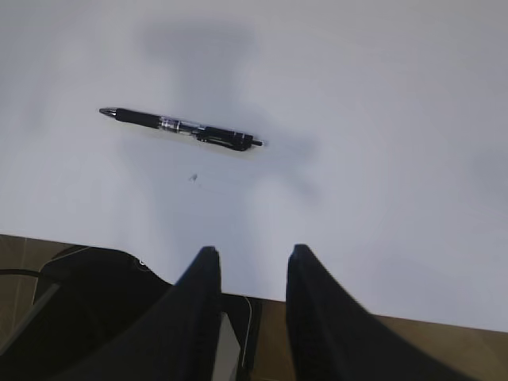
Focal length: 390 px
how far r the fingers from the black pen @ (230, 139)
9.0 inches
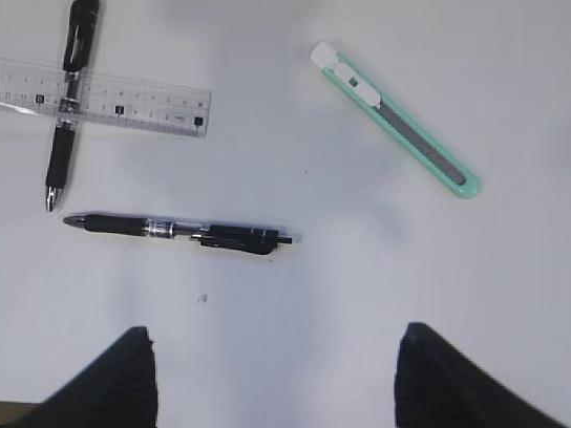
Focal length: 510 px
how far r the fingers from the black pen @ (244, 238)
7.7 inches
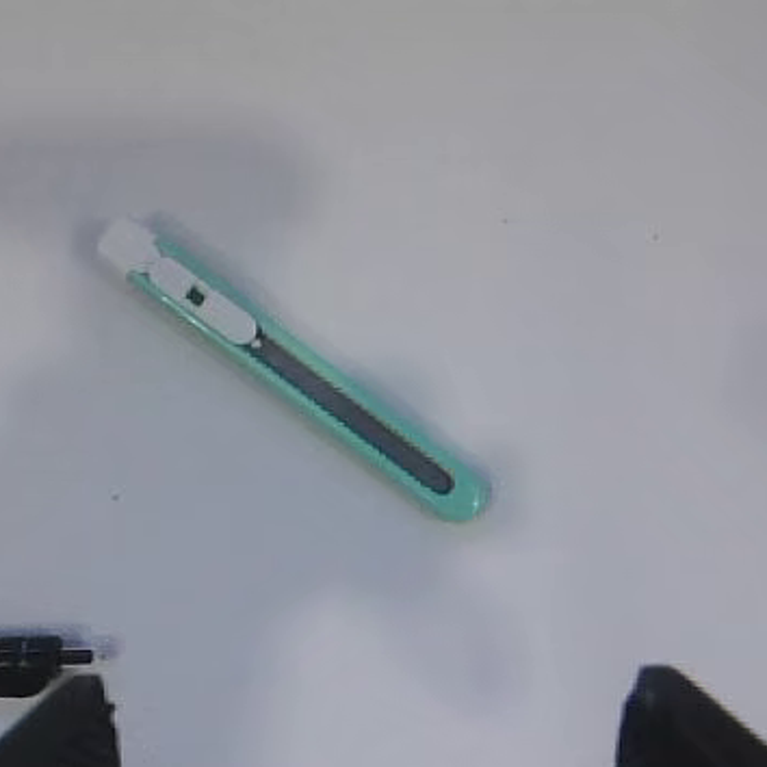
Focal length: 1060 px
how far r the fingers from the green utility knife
6.9 inches
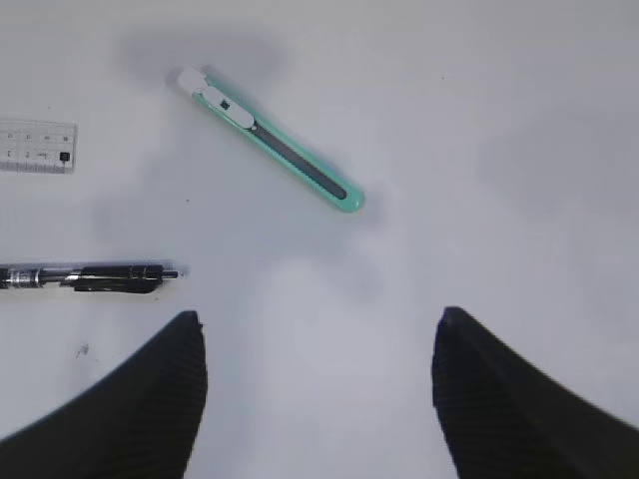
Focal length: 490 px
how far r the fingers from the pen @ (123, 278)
7.4 inches
